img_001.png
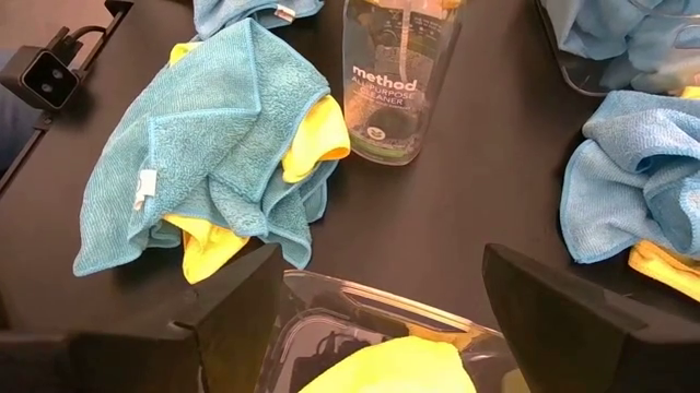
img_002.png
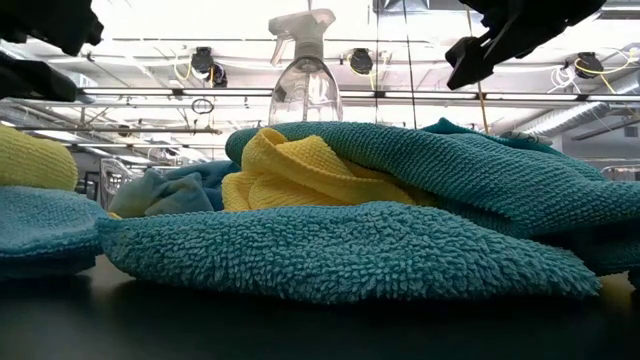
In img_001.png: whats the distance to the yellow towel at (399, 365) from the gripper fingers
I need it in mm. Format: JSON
{"result_mm": 135}
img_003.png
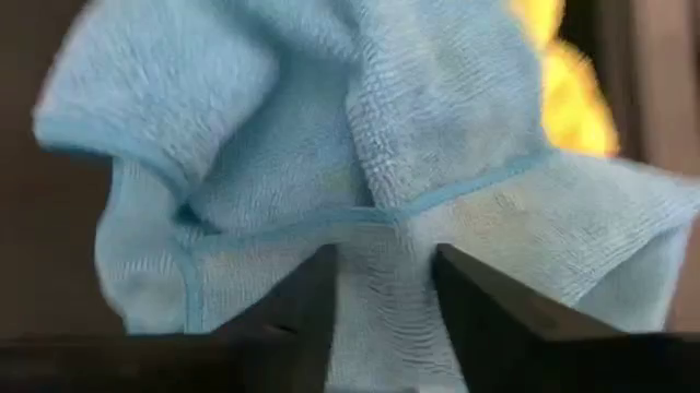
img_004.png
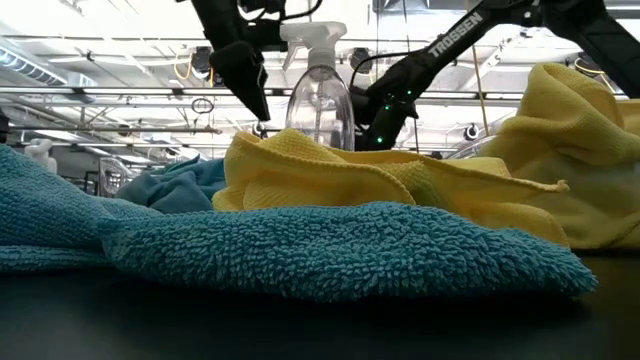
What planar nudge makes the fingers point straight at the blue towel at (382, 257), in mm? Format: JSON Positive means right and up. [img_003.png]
{"right_mm": -2, "up_mm": 3}
